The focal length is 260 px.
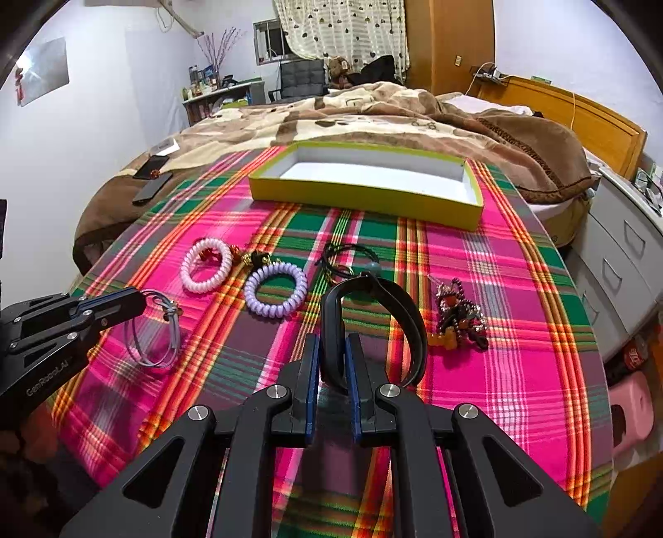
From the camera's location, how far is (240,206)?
30.9cm

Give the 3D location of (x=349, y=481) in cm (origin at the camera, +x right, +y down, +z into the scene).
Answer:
(1.0, 10.8, 10.3)

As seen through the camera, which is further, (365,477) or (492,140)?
(492,140)

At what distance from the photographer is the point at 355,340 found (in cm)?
10.8

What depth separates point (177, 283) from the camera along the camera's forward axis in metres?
0.216

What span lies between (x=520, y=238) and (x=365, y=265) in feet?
0.639

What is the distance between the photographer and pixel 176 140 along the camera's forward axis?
31.91 inches

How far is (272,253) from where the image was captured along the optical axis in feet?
0.774

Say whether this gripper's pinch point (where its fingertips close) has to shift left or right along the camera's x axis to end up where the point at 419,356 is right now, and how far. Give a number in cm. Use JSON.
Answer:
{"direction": "right", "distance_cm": 4.3}

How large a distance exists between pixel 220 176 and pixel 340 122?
57.5 cm

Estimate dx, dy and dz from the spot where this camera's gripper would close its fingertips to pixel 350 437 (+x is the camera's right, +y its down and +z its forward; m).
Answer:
(0.010, 0.052, -0.008)

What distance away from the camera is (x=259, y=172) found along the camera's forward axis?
0.315 meters

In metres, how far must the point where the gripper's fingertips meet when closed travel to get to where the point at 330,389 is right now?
0.034

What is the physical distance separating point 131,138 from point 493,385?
2.225 meters

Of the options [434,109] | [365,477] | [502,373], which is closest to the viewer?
[365,477]

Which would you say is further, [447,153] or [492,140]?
[492,140]

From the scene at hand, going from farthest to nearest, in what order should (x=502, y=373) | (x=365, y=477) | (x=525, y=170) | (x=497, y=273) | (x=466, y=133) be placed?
(x=466, y=133)
(x=525, y=170)
(x=497, y=273)
(x=502, y=373)
(x=365, y=477)

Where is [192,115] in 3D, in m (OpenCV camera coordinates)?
(-1.385, -1.643, 1.922)

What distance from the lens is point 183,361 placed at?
15.8cm

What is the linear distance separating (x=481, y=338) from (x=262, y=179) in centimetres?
28.3

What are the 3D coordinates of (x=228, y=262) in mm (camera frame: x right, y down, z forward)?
(-91, -14, 216)

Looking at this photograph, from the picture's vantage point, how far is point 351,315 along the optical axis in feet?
0.597

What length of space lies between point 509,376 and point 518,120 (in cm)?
97.7

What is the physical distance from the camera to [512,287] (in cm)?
18.7

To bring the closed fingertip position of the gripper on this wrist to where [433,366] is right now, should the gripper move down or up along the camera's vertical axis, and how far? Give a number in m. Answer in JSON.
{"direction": "down", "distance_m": 0.021}

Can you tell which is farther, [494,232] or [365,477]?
[494,232]

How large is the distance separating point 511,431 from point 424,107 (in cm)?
139.1
